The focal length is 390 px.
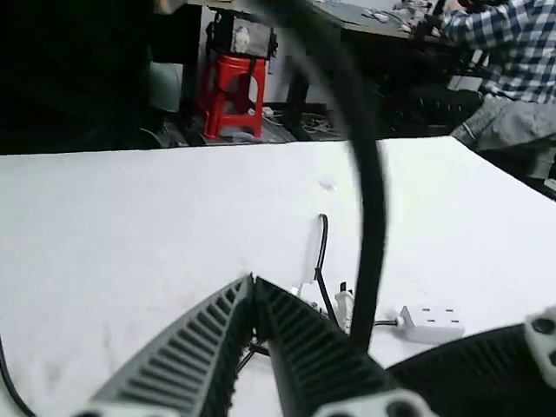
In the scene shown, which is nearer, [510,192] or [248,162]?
[248,162]

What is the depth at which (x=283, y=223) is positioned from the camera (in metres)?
0.374

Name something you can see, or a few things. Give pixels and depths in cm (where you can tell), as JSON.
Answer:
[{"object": "white outlet strip", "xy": [432, 322], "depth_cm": 32.0}, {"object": "thick black cord", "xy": [369, 200]}]

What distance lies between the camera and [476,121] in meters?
1.400

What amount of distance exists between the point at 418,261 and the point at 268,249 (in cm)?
14.8

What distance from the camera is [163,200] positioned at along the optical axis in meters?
0.362

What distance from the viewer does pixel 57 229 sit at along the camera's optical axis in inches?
12.38

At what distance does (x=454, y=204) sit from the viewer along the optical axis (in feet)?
1.538

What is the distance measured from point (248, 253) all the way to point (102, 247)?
116 mm

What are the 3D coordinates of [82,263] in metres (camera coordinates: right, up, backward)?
(-0.139, -0.045, -0.296)

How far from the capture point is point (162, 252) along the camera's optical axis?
0.319 m

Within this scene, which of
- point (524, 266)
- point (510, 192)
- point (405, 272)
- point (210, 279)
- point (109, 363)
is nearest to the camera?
point (109, 363)

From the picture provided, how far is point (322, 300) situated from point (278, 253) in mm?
56

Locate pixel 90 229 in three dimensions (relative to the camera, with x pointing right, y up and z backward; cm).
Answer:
(-14.4, -2.1, -32.0)

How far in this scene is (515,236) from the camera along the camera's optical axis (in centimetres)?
44.7

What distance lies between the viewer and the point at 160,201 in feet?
1.182

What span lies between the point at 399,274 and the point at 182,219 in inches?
7.92

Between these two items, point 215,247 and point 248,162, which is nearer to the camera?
point 215,247
